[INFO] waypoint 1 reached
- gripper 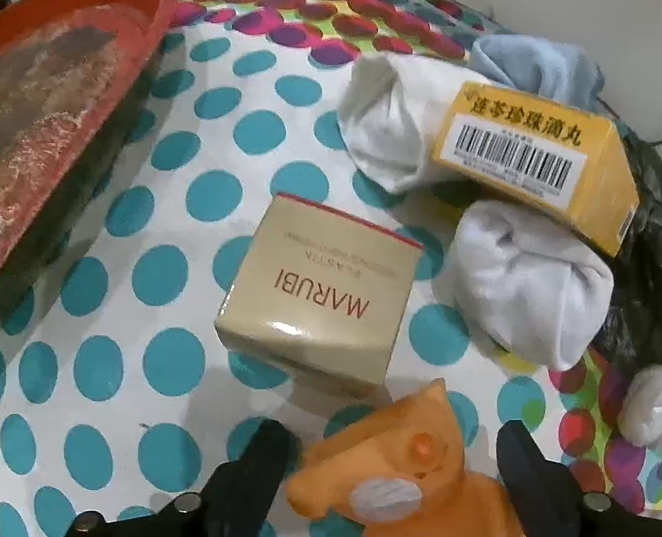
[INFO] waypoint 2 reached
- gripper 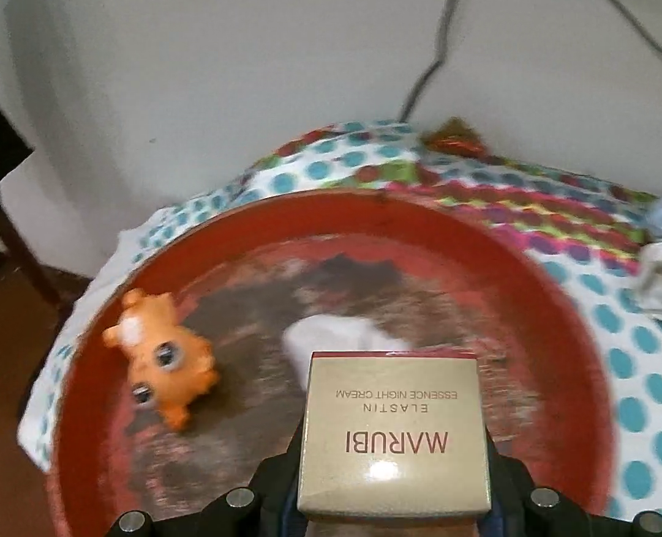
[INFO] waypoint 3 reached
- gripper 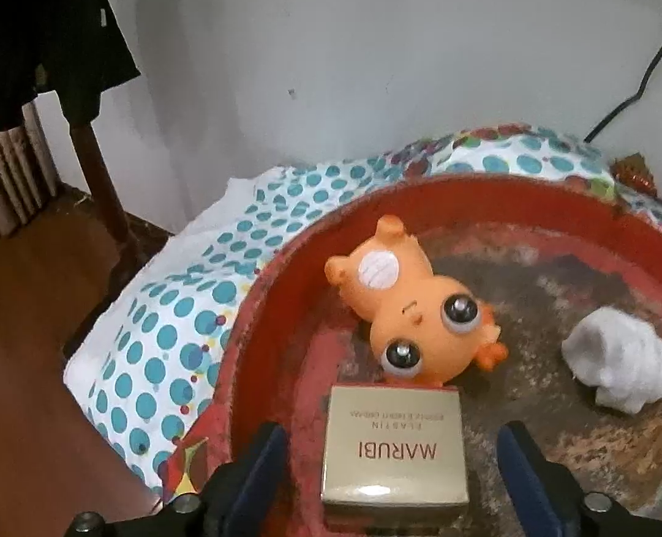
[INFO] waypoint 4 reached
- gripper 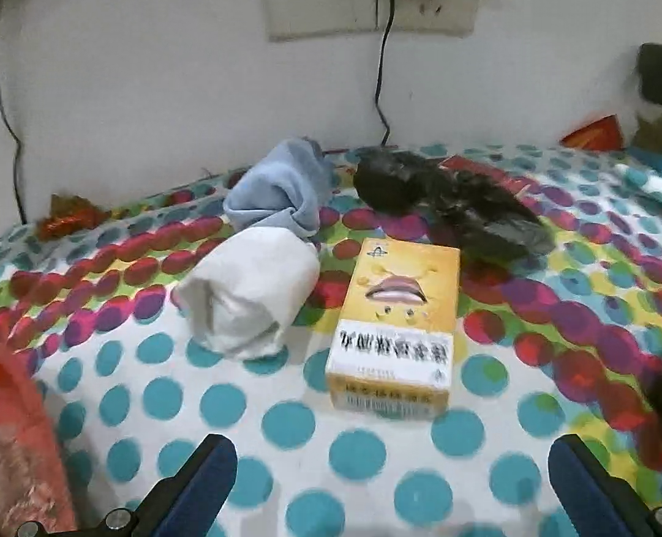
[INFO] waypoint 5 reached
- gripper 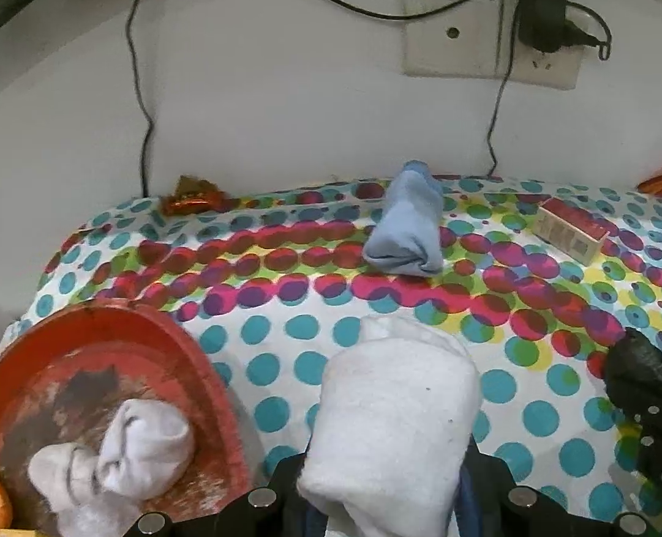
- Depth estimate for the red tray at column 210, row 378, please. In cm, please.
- ~19.2 centimeters
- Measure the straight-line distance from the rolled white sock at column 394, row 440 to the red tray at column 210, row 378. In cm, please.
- ~14.0 centimeters
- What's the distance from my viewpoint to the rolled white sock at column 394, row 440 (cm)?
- ~7.9 centimeters
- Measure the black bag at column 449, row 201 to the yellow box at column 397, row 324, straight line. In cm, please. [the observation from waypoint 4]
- ~9.0 centimeters
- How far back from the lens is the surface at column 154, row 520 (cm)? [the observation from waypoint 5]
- ~6.2 centimeters
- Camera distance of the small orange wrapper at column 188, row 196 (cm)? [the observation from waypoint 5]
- ~38.1 centimeters
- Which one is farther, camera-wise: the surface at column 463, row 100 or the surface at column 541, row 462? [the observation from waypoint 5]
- the surface at column 463, row 100
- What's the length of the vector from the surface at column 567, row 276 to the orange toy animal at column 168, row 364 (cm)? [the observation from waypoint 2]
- ~27.6 centimeters
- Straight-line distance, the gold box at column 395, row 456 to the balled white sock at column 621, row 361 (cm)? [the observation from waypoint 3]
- ~11.7 centimeters
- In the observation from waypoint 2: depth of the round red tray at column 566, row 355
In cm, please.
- ~17.4 centimeters
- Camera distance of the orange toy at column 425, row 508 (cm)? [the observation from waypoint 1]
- ~7.8 centimeters
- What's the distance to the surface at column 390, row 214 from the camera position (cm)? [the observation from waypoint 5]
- ~26.1 centimeters
